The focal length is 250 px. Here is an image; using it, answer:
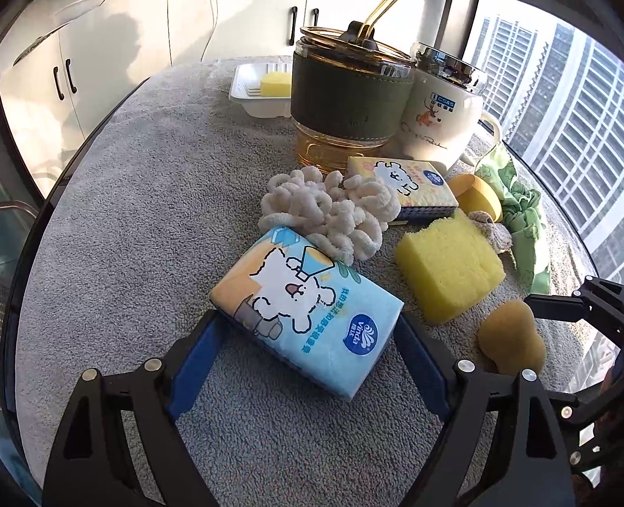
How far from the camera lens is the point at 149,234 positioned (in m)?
0.142

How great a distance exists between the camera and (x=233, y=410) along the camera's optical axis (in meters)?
0.094

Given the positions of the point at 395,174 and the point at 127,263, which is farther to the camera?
the point at 395,174

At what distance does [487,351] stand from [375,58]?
0.609ft

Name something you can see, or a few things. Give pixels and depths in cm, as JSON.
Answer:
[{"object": "blue pack", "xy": [305, 313], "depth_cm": 9.7}, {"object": "grey towel", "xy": [148, 217], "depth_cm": 15.0}]

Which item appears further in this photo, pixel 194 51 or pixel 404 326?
pixel 194 51

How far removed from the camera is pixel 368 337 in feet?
0.313

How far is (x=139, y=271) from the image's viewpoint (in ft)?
0.411

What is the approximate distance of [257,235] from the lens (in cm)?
15.3

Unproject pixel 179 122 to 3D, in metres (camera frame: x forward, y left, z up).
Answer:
(0.229, 0.153, 0.151)

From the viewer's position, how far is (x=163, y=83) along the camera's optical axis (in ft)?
1.096

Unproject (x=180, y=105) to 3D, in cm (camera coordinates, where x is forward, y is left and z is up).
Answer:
(25.8, 17.8, 20.1)

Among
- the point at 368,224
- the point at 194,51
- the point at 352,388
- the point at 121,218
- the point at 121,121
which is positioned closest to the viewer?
the point at 352,388

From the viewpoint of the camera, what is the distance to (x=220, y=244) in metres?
0.144

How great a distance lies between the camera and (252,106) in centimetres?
22.0

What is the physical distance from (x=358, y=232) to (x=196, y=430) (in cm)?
12.4

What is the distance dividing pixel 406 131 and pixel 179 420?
251 millimetres

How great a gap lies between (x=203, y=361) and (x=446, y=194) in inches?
7.10
